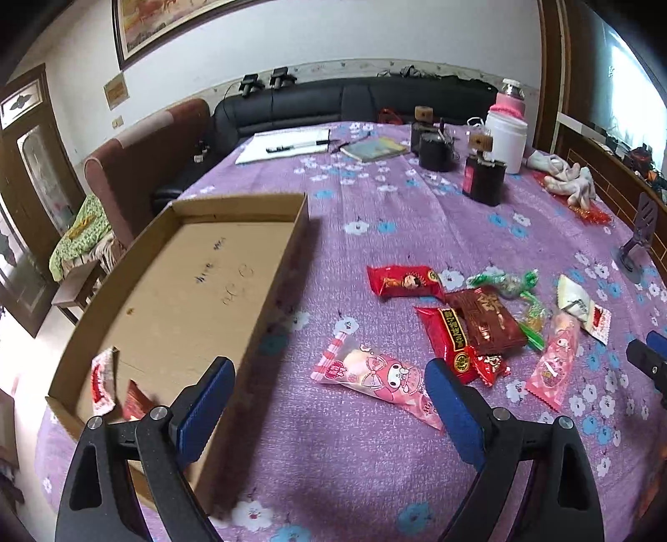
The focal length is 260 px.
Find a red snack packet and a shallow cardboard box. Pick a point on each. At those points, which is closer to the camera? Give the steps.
Red snack packet: at (394, 281), depth ≈ 19.6 cm
Shallow cardboard box: at (191, 294), depth ≈ 22.4 cm
Comparison: 19.6 < 22.4
Closer: red snack packet
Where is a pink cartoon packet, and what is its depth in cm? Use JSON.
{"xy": [350, 364], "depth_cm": 15.5}
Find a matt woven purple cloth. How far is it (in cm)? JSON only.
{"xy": [329, 463], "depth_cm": 12.7}
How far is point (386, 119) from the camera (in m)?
0.961
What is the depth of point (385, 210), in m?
0.285
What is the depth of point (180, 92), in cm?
122.9
